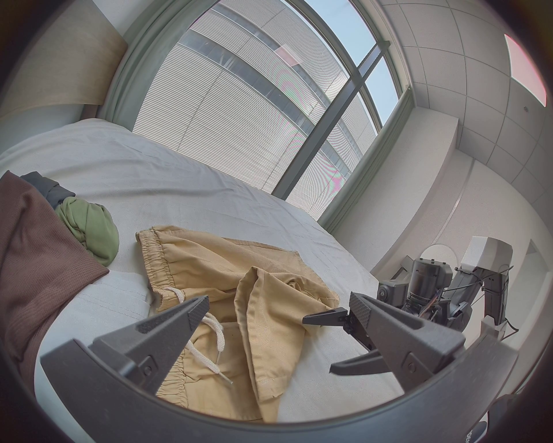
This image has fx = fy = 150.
The surface at [293, 97] sits 41 inches from the camera.
The surface at [256, 138] sits 43 inches from the camera.
The surface at [352, 165] sits 69 inches from the camera.
The surface at [256, 318] sits 6 inches from the camera.
